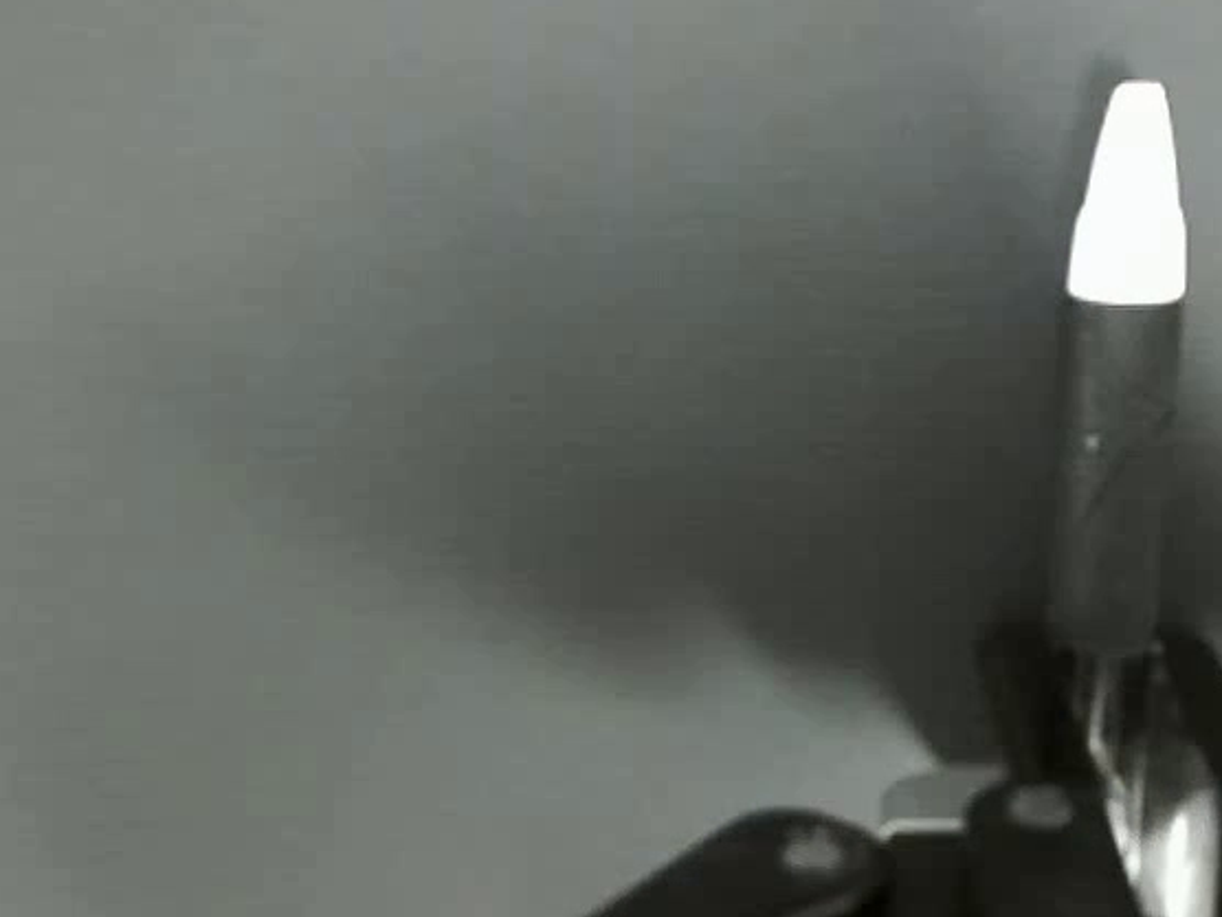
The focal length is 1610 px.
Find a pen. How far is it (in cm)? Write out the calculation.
Position in the image: (1119, 465)
Opposite edges: (1058, 466), (1170, 473)
Span in pixels = sqrt((1170 - 1058)**2 + (473 - 466)**2) = 112 px
True span ~ 1.1 cm
Distance from the camera = focal length * true span / span in pixels = 1610 * 1.1 / 112 = 15.8 cm
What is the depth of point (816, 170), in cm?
15.5
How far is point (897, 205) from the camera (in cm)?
15.6
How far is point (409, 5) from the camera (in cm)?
15.0
